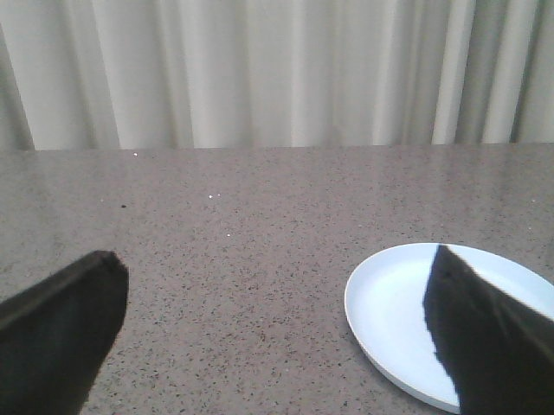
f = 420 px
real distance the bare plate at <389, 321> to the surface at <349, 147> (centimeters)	40.5
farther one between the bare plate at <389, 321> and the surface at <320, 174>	surface at <320, 174>
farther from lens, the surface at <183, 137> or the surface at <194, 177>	surface at <183, 137>
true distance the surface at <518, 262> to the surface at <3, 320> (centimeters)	46.5
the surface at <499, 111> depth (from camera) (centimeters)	70.1
